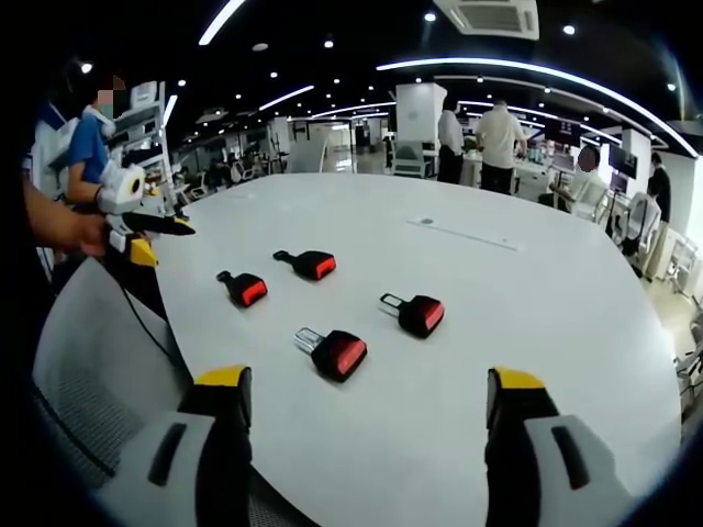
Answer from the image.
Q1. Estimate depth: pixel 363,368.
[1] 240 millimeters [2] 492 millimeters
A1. 1

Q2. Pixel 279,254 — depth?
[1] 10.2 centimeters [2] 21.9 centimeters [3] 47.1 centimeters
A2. 3

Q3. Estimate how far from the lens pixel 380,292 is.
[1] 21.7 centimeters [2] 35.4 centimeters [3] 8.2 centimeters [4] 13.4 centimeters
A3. 2

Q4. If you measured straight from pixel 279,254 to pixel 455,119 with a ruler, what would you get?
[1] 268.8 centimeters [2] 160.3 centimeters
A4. 1

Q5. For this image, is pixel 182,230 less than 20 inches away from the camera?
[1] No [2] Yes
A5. 2

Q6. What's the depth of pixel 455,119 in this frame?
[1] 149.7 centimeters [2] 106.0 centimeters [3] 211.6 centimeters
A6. 3

